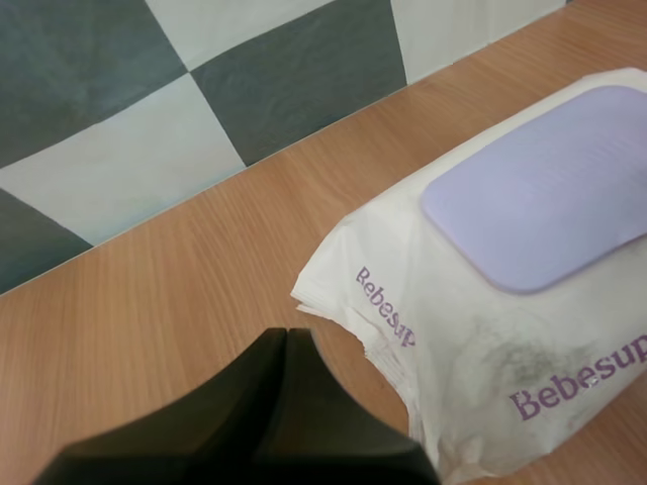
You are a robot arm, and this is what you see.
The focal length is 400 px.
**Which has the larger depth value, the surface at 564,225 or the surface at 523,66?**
The surface at 523,66.

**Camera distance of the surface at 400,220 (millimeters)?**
174 mm.

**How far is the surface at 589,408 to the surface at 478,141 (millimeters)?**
117 mm.

